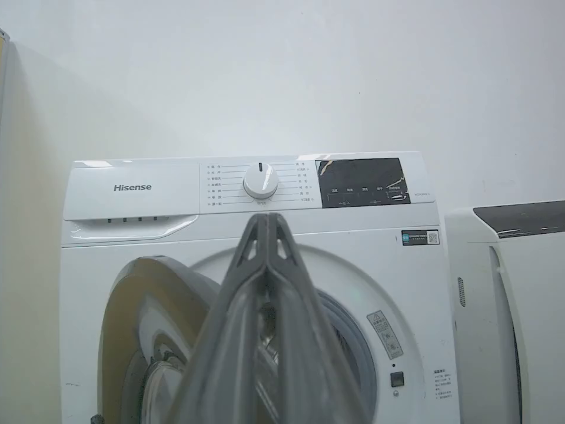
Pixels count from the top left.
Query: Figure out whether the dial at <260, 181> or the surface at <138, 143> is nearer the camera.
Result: The dial at <260, 181>
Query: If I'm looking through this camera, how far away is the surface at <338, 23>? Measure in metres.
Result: 0.966 m
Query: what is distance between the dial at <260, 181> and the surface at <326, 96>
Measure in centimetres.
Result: 61.5 cm
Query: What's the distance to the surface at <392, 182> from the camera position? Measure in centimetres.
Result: 50.8 cm
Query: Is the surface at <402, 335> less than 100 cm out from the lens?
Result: Yes
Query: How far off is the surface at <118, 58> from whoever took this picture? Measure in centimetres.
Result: 88.3 cm
